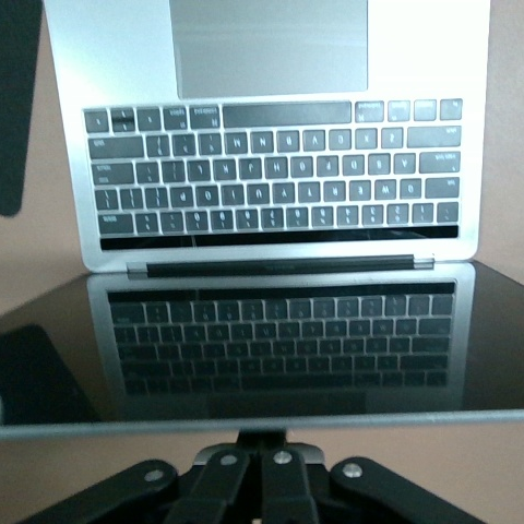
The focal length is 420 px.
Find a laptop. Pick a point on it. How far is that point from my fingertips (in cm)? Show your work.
Where the fingertips would meet: pixel (267, 426), depth: about 16.4 cm
Laptop: pixel (301, 133), depth: about 30.5 cm
Forward = object depth - fingertip depth = 30.5 - 16.4 = 14.1 cm
Right of the fingertips: about 1.6 cm
Down from the fingertips: about -15.8 cm
Straight-line distance = sqrt(forward^2 + right^2 + down^2) = sqrt(14.1^2 + 1.6^2 + (-15.8)^2) = 21.2 cm
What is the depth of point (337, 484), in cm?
10.6
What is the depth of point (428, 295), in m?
0.256
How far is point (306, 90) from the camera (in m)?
0.298
